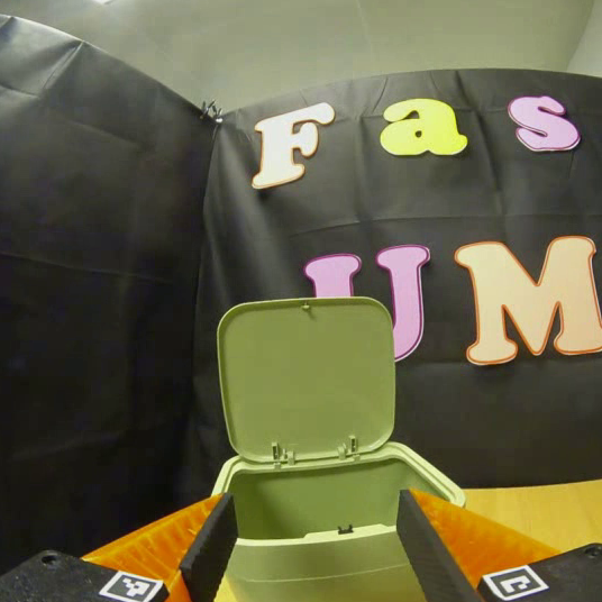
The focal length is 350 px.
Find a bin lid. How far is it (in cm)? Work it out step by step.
Position in the image: (303, 346)
Edge pixels: (221, 386), (394, 371)
Size in pixels = √((394 - 221)² + (386 - 371)²) = 174 px
Actual size ≈ 19.1 cm
Distance from the camera = focal length × actual size / size in pixels = 350 × 19.1 / 174 = 38.4 cm
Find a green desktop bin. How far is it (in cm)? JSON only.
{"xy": [319, 470], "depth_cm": 39.1}
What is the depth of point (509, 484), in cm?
66.3
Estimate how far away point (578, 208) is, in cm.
60.4
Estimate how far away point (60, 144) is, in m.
0.460
